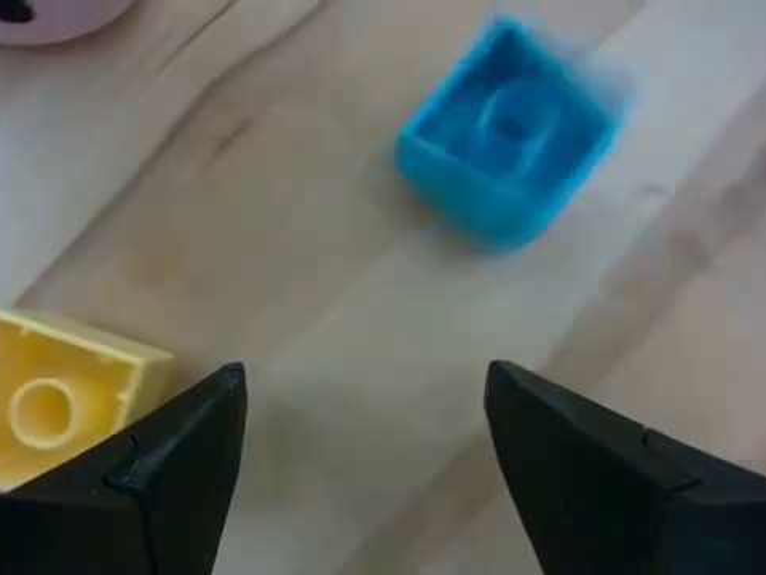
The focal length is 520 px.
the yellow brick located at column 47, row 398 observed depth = 99 mm
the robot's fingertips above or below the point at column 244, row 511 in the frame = above
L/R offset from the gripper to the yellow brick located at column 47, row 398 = left by 63 mm
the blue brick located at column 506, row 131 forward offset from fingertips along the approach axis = 14 mm
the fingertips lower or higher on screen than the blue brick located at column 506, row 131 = lower
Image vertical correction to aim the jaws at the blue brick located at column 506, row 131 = up
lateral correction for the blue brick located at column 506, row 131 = right
